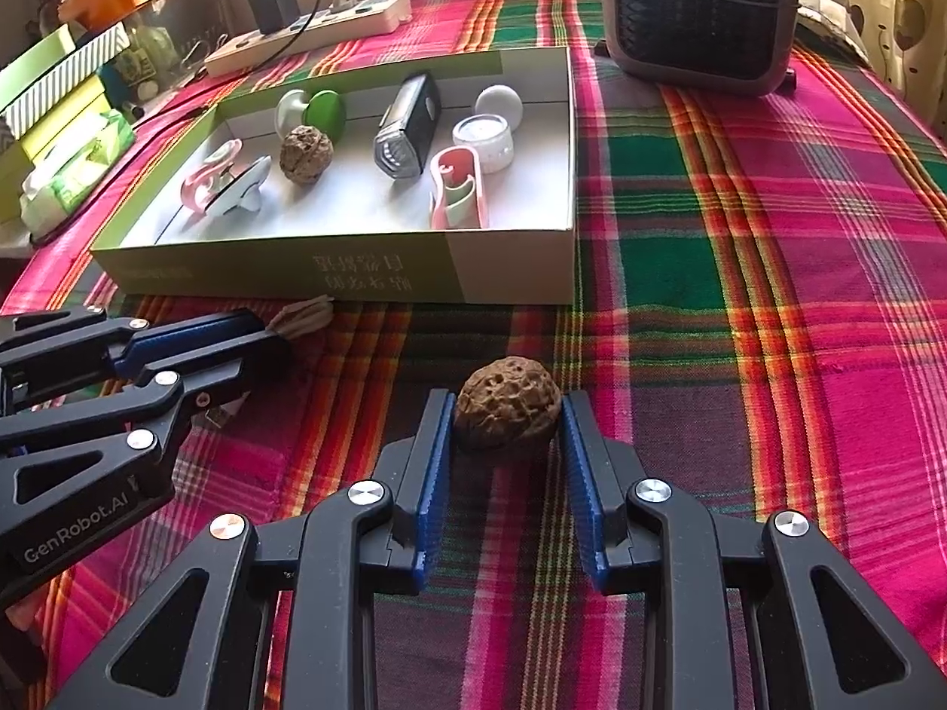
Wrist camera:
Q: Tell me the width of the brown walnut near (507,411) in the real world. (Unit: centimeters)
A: about 2.6 centimeters
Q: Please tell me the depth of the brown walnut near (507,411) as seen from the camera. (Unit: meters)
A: about 0.106 meters
